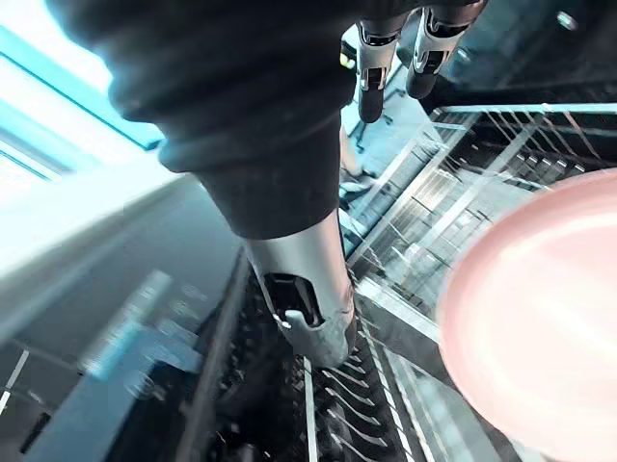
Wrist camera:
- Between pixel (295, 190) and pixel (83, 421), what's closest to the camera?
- Pixel (295, 190).
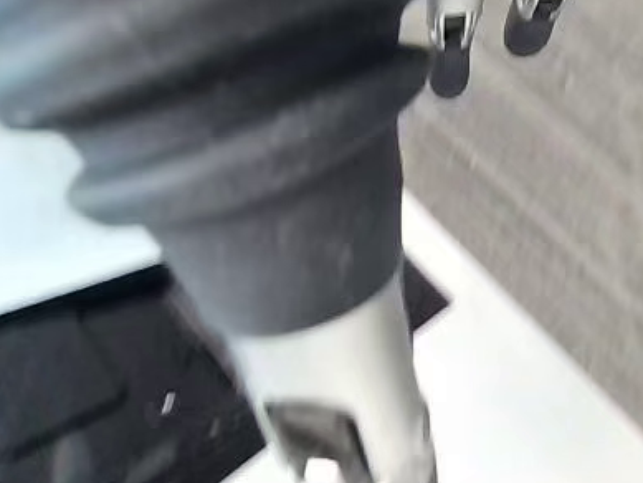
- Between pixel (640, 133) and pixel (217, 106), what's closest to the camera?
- Pixel (217, 106).
